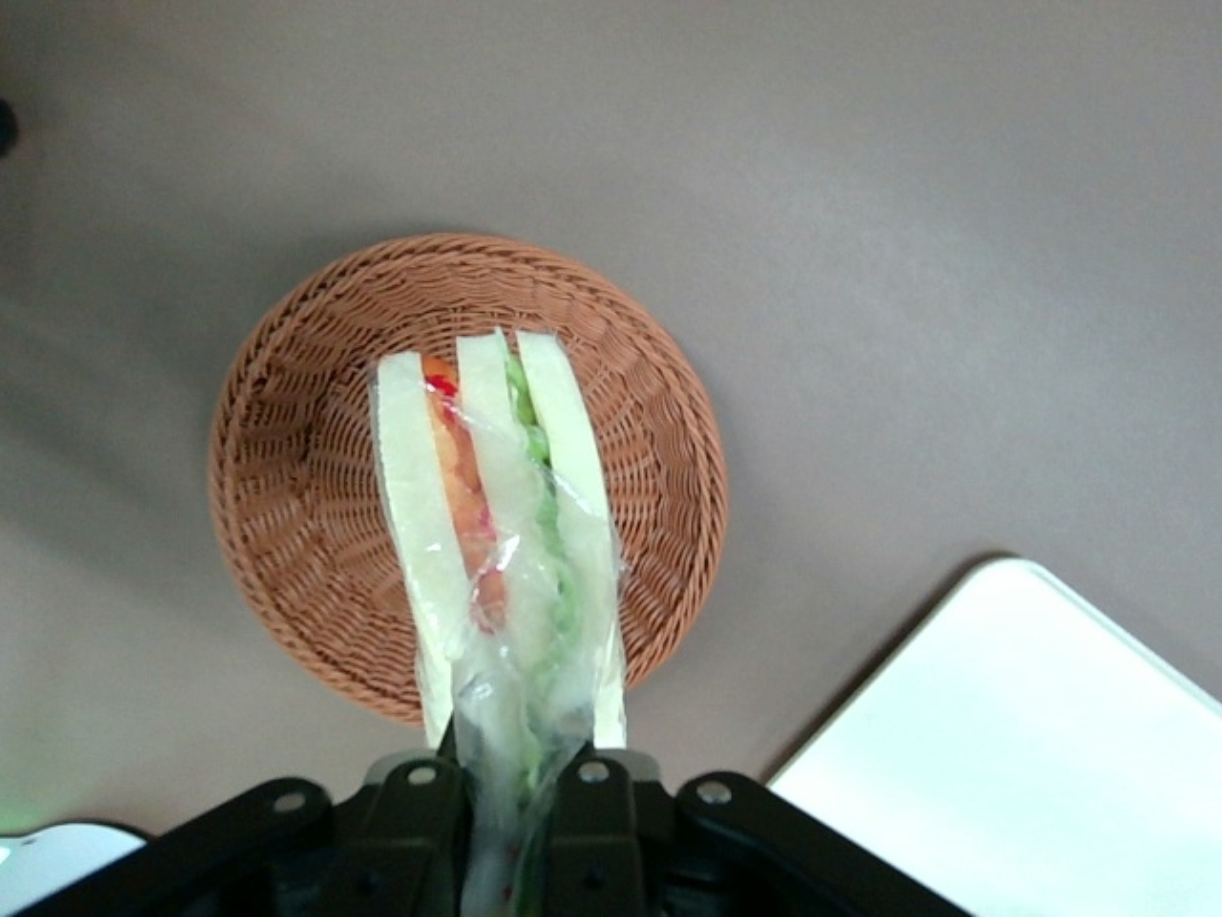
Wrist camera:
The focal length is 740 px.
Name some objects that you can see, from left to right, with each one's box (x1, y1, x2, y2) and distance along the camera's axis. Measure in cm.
- brown wicker basket: [210, 235, 727, 724]; 45.8 cm
- white rectangular board: [769, 560, 1222, 917]; 51.1 cm

